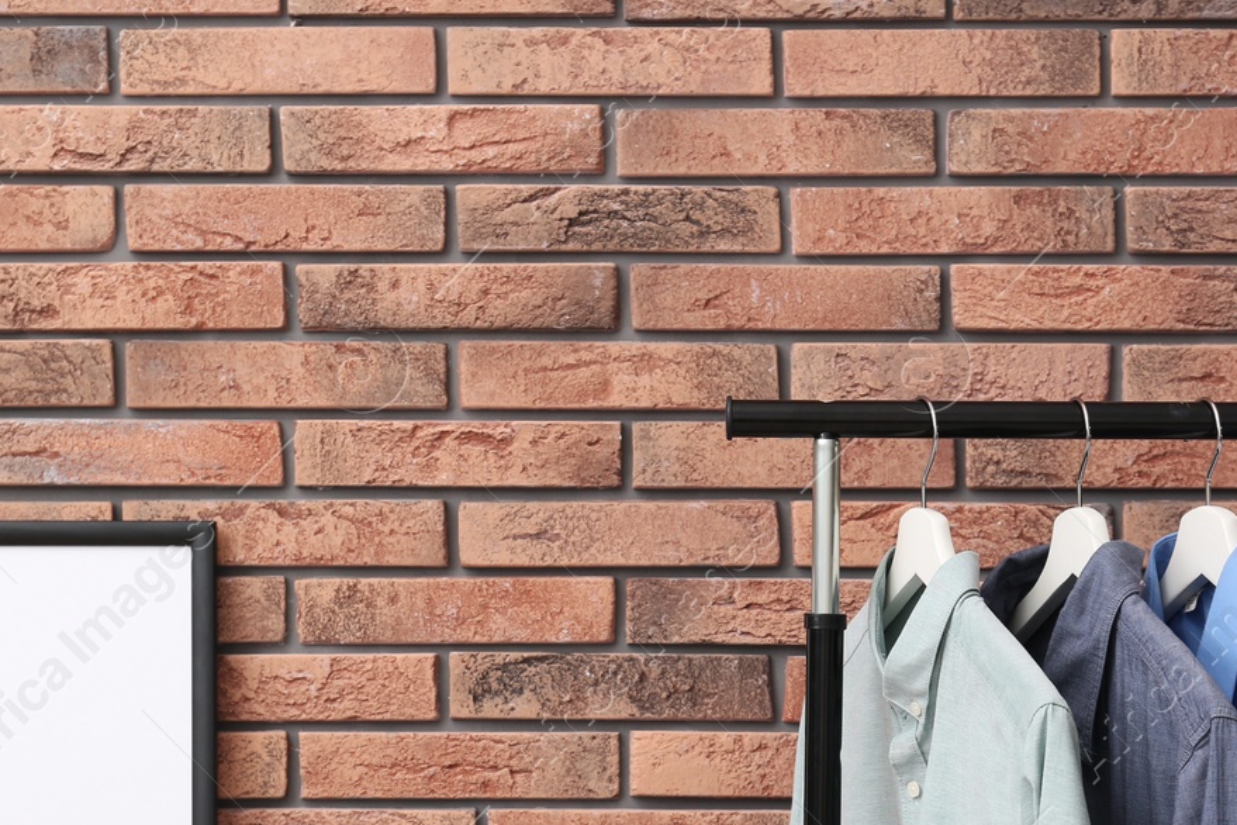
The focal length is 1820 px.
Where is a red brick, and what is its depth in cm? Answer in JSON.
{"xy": [608, 686], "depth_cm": 130.8}
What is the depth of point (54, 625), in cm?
127.9
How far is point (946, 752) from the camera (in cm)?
101.7
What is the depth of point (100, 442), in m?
1.298
